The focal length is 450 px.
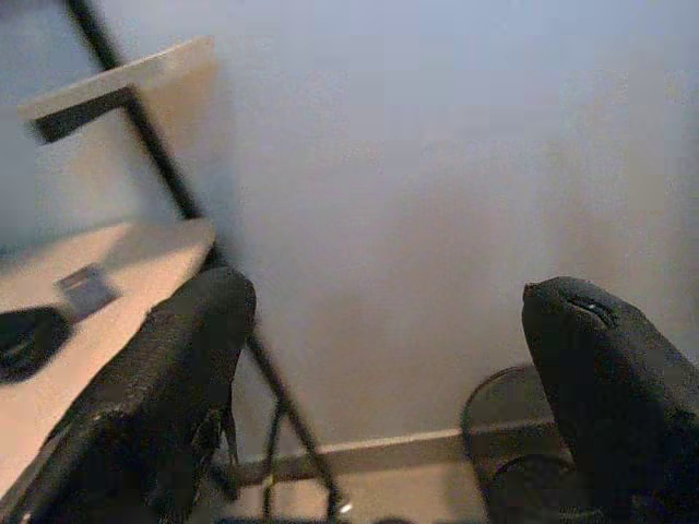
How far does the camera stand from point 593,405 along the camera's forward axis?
0.07m

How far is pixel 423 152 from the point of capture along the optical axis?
0.58 metres

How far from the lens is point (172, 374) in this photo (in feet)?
0.21

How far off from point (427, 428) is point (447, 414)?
60 millimetres

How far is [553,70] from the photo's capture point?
52.1 centimetres

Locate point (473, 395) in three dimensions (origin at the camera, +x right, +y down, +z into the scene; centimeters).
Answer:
(22.6, 24.9, 84.7)

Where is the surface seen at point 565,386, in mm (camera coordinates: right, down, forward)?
(39, 22, 82)

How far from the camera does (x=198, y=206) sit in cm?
62.1

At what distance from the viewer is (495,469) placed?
879 mm

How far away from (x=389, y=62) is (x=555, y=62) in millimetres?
193

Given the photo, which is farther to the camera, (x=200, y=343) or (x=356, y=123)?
(x=356, y=123)

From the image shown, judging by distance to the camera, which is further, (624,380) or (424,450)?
(424,450)

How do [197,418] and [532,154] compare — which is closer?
[197,418]

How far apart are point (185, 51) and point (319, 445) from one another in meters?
0.82

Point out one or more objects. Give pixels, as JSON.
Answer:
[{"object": "bin", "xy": [525, 436]}]

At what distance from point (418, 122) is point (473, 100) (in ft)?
0.23

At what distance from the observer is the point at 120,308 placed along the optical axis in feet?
1.45

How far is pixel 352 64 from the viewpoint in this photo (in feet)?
1.71
